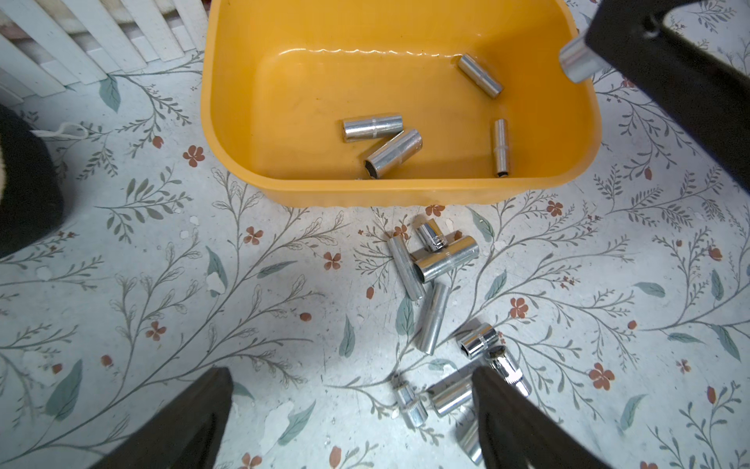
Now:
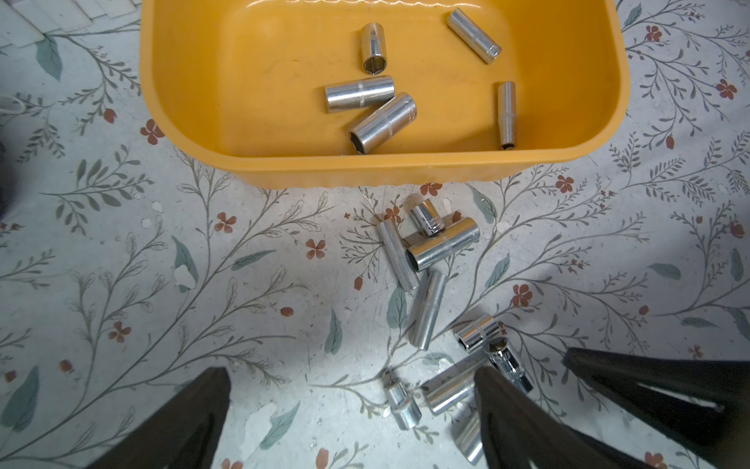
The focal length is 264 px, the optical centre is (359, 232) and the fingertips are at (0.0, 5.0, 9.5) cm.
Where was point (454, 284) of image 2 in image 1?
[456, 296]
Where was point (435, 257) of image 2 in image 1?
[439, 270]
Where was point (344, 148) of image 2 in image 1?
[359, 173]
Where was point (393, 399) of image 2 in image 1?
[401, 400]
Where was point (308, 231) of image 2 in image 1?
[325, 245]
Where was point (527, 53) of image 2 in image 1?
[518, 95]
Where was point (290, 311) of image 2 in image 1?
[309, 316]
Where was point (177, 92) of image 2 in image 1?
[224, 125]
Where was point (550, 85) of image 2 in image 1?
[538, 123]
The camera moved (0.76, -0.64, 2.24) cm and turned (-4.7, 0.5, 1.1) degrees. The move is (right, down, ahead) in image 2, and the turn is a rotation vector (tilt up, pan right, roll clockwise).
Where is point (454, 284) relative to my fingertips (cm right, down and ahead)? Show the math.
In image 1: (456, 296)
Lens distortion: small, but non-square pixels can throw off triangulation
Depth ≈ 18.1 cm
Right of the camera ≈ 6.6 cm
Down from the camera ≈ 3.4 cm
Offset = (right, down, depth) − fingertips = (6.6, 3.4, 18.1) − (0.0, 5.0, 9.5) = (6.6, -1.6, 8.6) cm
Between the fingers? no
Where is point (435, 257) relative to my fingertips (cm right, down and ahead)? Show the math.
In image 1: (439, 270)
Lens distortion: small, but non-square pixels can throw off triangulation
Depth ≈ 17.2 cm
Right of the camera = (x − centre x) × depth ÷ focal length = (435 − 359) × 17.2 ÷ 264 = 5.0 cm
Down from the camera = (y − centre y) × depth ÷ focal length = (257 − 232) × 17.2 ÷ 264 = 1.6 cm
Offset = (right, down, depth) − fingertips = (5.0, 1.6, 17.2) − (0.0, 5.0, 9.5) = (5.0, -3.4, 7.7) cm
Between the fingers? no
